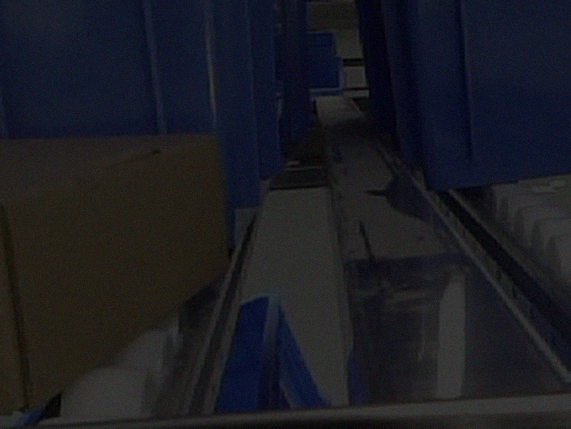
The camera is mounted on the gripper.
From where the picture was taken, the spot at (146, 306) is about 325 millimetres away.
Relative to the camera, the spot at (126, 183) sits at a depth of 315 millimetres.
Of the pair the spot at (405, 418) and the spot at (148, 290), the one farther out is the spot at (148, 290).
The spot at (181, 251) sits 363 millimetres from the camera.
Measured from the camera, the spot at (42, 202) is 258 millimetres away.
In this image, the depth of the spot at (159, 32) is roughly 417 millimetres.
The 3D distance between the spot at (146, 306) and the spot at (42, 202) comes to 77 millimetres.
